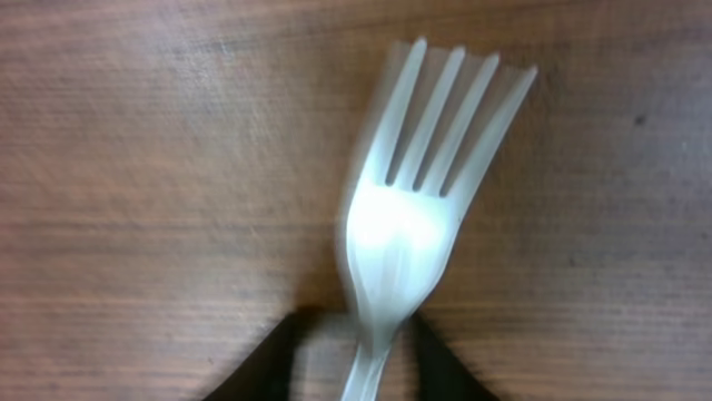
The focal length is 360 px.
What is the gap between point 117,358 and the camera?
11.2 centimetres

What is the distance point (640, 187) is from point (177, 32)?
0.395 feet

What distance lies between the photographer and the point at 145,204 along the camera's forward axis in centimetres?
9.8

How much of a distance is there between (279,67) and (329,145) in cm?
2.2

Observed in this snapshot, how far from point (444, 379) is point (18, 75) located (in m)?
0.121

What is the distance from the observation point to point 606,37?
82 mm

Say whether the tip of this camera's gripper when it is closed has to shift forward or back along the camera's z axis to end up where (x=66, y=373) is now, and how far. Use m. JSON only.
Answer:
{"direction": "forward", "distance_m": 0.019}

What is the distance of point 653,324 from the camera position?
10.0 centimetres

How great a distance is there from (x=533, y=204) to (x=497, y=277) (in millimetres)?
22

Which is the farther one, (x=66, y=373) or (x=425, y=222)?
(x=66, y=373)

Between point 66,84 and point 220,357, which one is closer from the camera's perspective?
point 66,84

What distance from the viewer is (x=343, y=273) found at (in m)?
0.101

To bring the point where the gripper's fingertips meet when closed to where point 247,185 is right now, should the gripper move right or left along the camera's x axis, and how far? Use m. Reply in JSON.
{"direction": "left", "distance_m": 0.028}

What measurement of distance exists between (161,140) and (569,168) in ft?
0.341

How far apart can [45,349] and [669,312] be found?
186 millimetres

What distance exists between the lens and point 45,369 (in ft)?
0.376

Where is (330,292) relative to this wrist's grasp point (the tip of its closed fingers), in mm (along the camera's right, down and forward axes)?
(-6, -8, 7)

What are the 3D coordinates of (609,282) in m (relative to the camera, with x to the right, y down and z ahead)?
(0.069, 0.022, 0.098)

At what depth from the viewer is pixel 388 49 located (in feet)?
0.278

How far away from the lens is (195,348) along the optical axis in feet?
0.360

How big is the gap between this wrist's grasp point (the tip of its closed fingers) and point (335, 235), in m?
0.025

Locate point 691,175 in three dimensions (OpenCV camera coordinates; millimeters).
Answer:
(84, -7, 89)

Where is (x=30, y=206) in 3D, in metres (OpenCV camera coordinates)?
(-0.091, 0.001, 0.100)

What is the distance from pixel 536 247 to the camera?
96 mm

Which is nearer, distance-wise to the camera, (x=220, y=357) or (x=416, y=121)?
(x=416, y=121)
